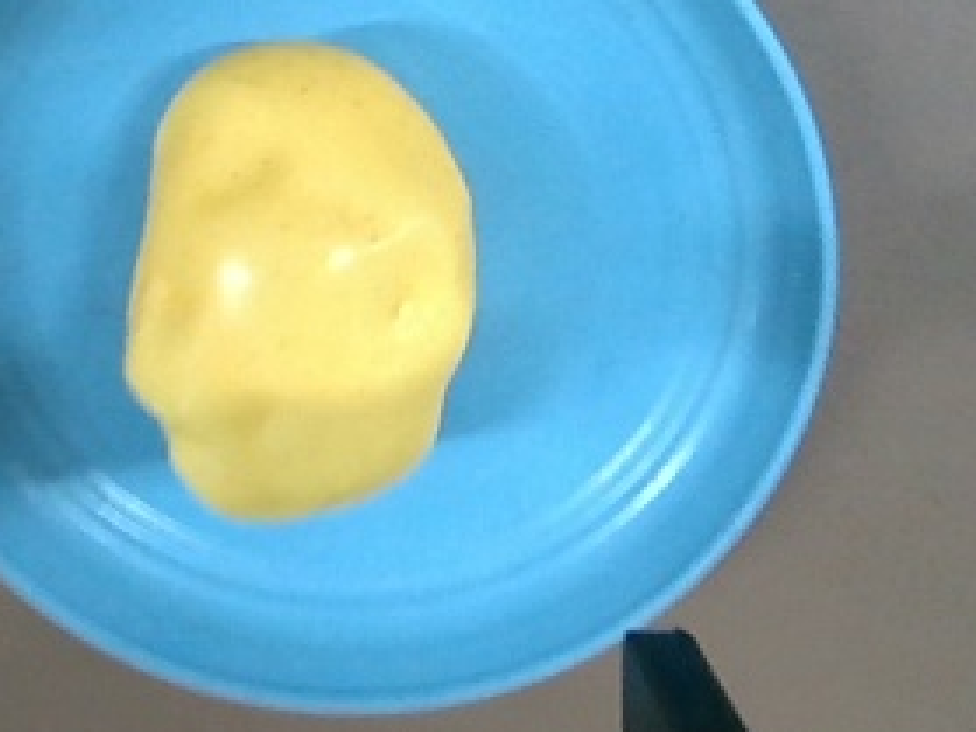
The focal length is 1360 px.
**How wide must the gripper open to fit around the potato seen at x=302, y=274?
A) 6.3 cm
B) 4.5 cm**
A

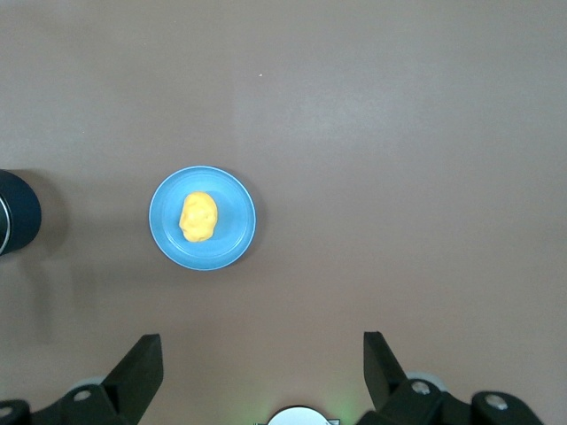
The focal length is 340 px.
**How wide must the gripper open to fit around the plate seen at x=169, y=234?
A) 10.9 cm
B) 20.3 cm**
B

